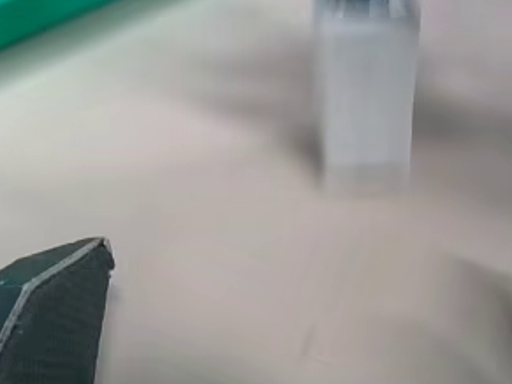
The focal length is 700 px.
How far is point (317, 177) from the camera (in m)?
0.137
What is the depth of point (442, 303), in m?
0.114
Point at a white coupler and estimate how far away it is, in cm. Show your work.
Location: (363, 83)
Opposite edges: (315, 66), (416, 66)
Size in the image = 416 - 315 = 101 px
True size ≈ 1.8 cm
Depth = focal length × true size / size in the image = 700 × 1.8 / 101 = 12.5 cm
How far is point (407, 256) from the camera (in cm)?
12.1
